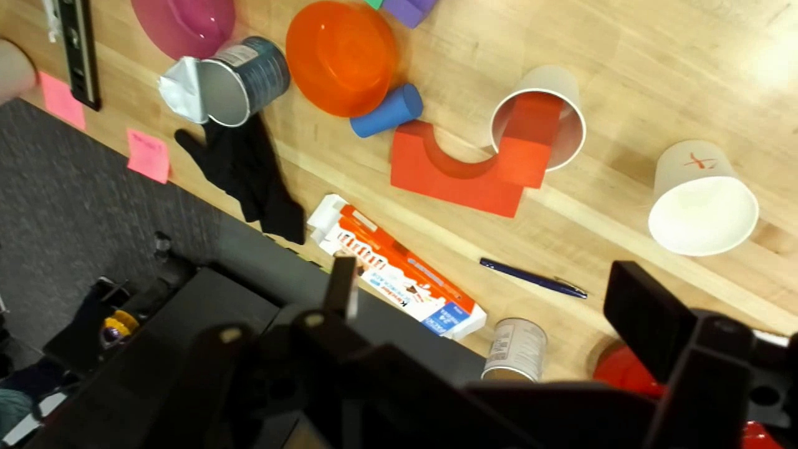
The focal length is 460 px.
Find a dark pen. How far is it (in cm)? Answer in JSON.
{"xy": [533, 278], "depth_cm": 59.7}
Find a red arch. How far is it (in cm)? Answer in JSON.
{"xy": [452, 183], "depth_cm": 51.6}
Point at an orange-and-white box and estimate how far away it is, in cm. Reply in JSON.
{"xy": [405, 270], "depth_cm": 64.9}
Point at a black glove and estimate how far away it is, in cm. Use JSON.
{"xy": [249, 181], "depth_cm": 61.3}
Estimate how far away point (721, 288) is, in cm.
51.7
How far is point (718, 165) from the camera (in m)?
0.381
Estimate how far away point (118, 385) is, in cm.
221.6
